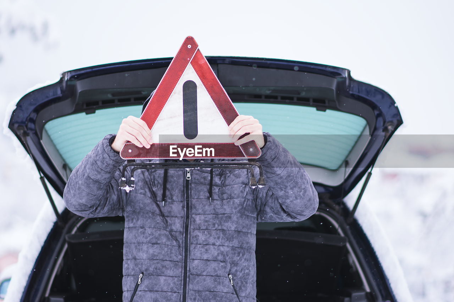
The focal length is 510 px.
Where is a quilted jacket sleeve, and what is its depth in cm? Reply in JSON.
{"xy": [283, 187], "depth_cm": 156.1}
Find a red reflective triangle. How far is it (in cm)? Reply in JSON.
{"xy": [216, 97], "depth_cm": 142.2}
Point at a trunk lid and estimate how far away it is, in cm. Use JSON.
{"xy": [254, 86], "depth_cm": 174.8}
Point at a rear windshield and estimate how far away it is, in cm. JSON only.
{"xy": [275, 119], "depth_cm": 197.7}
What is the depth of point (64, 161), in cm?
203.8
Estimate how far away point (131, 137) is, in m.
1.41
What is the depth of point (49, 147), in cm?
193.0
